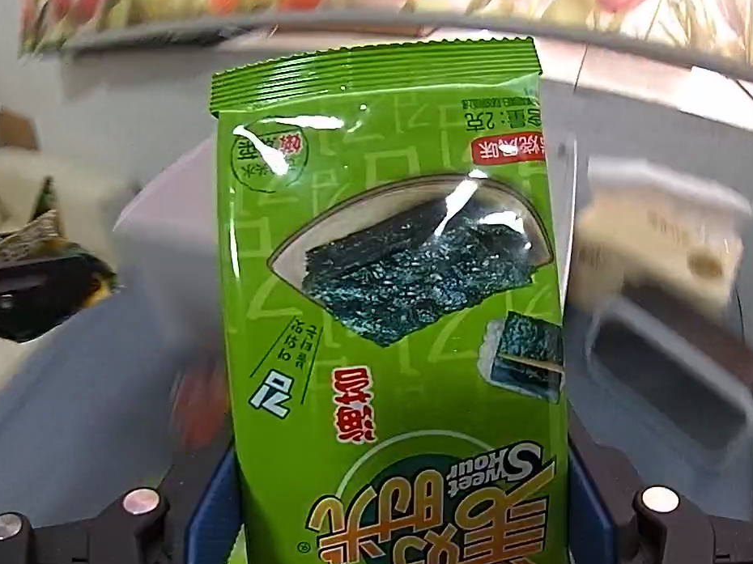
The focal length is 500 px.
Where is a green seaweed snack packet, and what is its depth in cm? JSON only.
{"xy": [389, 277], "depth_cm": 9.8}
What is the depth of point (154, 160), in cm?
80.1
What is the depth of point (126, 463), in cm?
28.7
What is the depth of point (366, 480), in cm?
9.3
